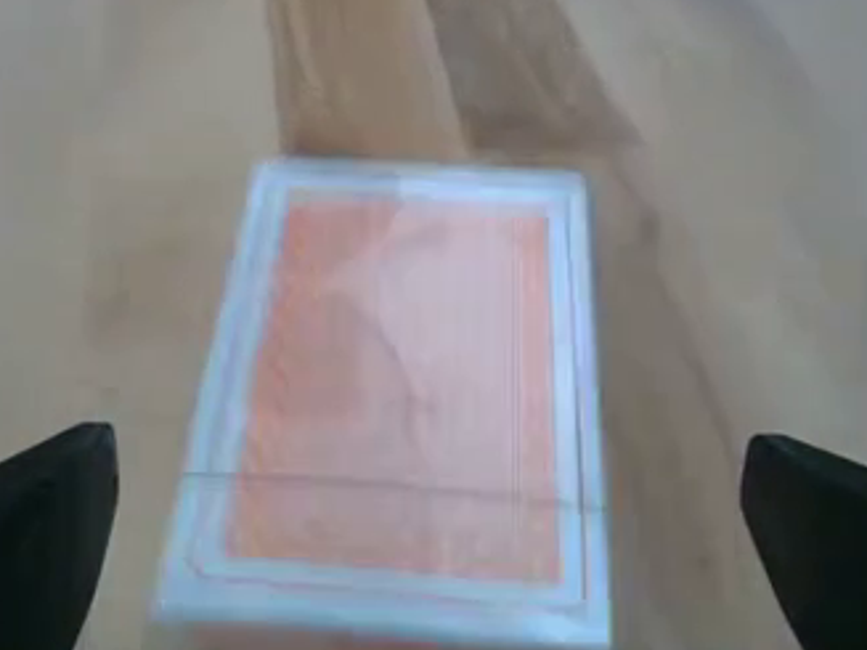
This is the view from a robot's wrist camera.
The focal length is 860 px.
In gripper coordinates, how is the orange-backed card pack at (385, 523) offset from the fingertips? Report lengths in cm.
Left 0.5 centimetres / down 2.3 centimetres / forward 2.1 centimetres.
